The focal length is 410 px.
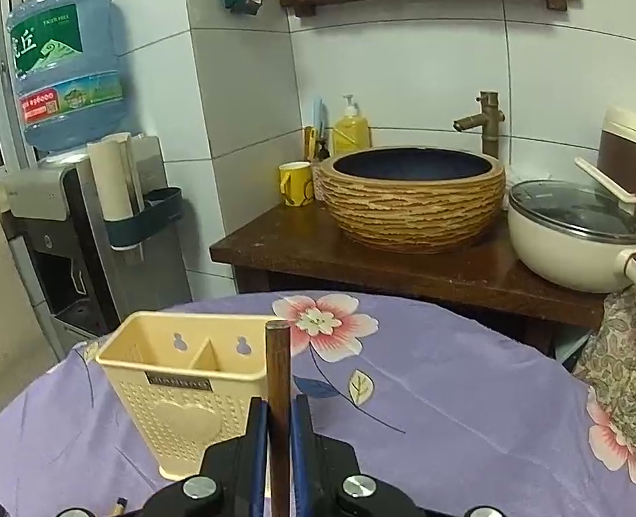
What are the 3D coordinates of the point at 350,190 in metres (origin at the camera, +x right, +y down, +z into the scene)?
(0.058, -0.122, 0.724)

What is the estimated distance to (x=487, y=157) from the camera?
845 millimetres

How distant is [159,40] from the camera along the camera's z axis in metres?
0.783

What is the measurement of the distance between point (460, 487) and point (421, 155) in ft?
2.646

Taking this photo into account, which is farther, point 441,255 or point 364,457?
point 441,255

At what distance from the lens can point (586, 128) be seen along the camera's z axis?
32.10 inches

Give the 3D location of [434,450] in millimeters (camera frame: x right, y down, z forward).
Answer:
(115, 179, 349)

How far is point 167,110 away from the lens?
862 mm

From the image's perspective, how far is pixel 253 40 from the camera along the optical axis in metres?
0.930

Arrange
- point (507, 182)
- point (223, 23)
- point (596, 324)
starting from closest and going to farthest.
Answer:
point (596, 324) → point (223, 23) → point (507, 182)

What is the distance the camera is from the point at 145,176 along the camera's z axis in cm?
89.3

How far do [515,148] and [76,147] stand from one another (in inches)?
40.97

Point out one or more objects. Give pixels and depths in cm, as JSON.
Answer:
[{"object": "cream pan", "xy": [584, 231], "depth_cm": 51.2}, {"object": "woven basin", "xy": [412, 190], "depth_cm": 66.6}, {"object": "brown chopstick", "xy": [280, 452], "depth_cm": 11.2}, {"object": "wooden counter", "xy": [415, 265], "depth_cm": 71.4}]

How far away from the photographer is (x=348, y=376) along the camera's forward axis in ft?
1.512

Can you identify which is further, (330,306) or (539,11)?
(539,11)

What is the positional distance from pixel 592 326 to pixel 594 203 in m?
0.209

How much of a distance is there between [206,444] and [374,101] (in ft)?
3.199

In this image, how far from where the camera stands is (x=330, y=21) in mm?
999
